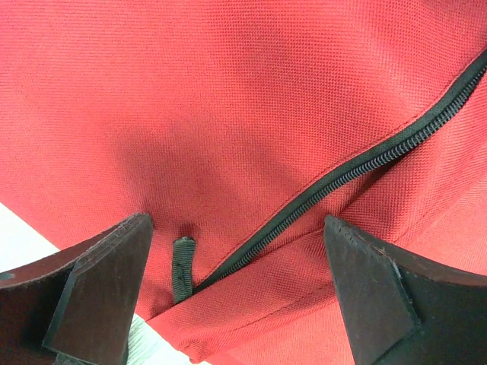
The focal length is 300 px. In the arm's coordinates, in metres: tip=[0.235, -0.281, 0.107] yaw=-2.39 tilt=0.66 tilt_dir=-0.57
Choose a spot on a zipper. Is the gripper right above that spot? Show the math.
Zipper: pixel (445, 109)
Spot straight below the gripper: (237, 220)
Offset right in the picture ~ 0.084 m
Offset up in the picture ~ 0.054 m
Picture right, in the arm's axes = (cos(yaw), sin(yaw)) = (cos(-2.39), sin(-2.39)) = (-0.731, -0.683)
Picture up, in the arm's axes = (-sin(yaw), cos(yaw)) = (0.683, -0.731)
Move = offset right * picture right + offset up * picture up = 0.084 * (-0.731, -0.683) + 0.054 * (0.683, -0.731) = (-0.025, -0.097) m
Goal = tip + move = (0.235, -0.281) + (-0.025, -0.097) = (0.210, -0.378) m
Length of the move = sqrt((-0.025)**2 + (-0.097)**2) = 0.100 m
Lined up (within 0.02 m)? 0.100 >= 0.02, so no
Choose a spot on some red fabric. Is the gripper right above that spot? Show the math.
Red fabric: pixel (193, 114)
Spot straight below the gripper: (237, 220)
Offset right in the picture ~ -0.017 m
Offset up in the picture ~ 0.052 m
Picture right, in the arm's axes = (cos(yaw), sin(yaw)) = (cos(-2.39), sin(-2.39)) = (-0.731, -0.683)
Picture up, in the arm's axes = (-sin(yaw), cos(yaw)) = (0.683, -0.731)
Move = offset right * picture right + offset up * picture up = -0.017 * (-0.731, -0.683) + 0.052 * (0.683, -0.731) = (0.048, -0.026) m
Goal = tip + move = (0.235, -0.281) + (0.048, -0.026) = (0.283, -0.307) m
Length of the move = sqrt(0.048**2 + (-0.026)**2) = 0.055 m
Lined up (within 0.02 m)? 0.055 >= 0.02, so no
